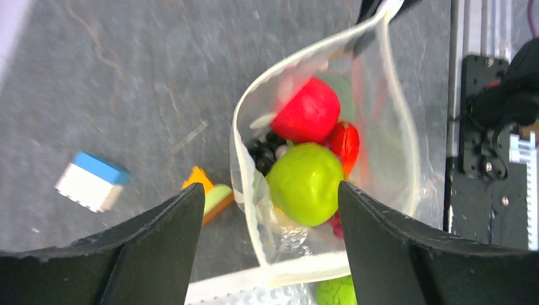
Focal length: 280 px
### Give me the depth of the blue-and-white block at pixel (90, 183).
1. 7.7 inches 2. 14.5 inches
2.

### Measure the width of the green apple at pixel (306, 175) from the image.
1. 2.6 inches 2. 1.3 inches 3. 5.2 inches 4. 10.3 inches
1.

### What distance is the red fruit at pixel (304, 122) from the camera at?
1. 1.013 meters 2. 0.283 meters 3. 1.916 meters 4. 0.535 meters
2.

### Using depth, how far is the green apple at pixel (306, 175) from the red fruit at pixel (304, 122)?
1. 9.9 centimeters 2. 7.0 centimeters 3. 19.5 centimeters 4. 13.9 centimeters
2.

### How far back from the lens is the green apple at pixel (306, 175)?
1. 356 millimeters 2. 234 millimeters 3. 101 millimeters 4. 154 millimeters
2.

